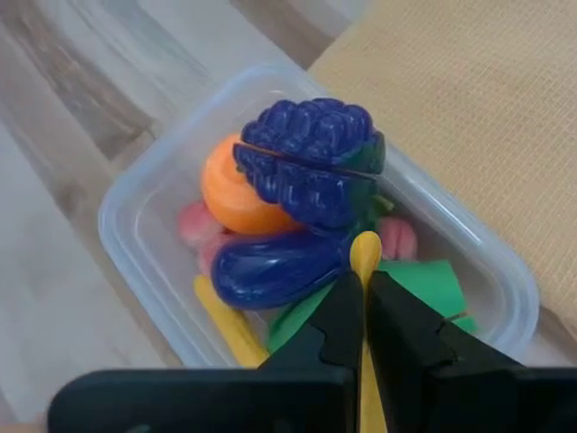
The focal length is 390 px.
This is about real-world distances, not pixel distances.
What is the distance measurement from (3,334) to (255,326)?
17.7 centimetres

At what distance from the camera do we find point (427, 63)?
20.0cm

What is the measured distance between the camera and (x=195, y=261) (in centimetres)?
20.8

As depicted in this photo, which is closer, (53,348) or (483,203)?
(483,203)

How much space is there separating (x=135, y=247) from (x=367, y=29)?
17.5cm

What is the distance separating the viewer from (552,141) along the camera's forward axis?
0.530ft

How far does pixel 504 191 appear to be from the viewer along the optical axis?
158 mm

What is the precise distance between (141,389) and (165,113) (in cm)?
25.3

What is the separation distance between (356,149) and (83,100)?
0.23 metres

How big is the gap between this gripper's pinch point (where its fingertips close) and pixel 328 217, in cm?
4.2

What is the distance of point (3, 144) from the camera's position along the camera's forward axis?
297 mm

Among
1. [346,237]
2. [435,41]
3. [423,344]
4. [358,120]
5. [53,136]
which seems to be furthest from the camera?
[53,136]

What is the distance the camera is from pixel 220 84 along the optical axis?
260 millimetres

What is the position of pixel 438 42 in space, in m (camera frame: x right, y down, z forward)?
(0.080, -0.093, 0.202)

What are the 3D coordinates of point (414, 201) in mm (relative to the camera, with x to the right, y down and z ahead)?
(53, -6, 160)

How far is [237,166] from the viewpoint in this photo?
0.593 feet

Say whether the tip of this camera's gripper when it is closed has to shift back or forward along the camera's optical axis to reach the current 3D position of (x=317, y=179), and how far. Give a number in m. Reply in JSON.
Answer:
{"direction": "forward", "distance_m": 0.027}

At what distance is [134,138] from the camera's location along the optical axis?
0.878ft

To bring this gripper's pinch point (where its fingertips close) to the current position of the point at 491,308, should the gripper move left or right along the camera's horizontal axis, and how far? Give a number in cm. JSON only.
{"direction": "right", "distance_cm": 5.8}

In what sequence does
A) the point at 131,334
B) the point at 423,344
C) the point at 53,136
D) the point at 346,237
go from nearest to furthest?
the point at 423,344
the point at 346,237
the point at 131,334
the point at 53,136

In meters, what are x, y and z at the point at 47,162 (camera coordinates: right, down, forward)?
(-0.163, -0.036, 0.282)

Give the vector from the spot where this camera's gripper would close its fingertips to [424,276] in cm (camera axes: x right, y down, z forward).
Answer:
(3.4, 0.5, 4.7)

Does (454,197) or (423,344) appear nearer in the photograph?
(423,344)

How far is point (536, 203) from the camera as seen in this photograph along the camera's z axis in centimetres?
15.4

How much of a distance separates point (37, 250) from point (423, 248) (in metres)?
0.24

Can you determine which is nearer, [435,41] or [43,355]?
[435,41]

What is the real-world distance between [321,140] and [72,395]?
0.369 ft
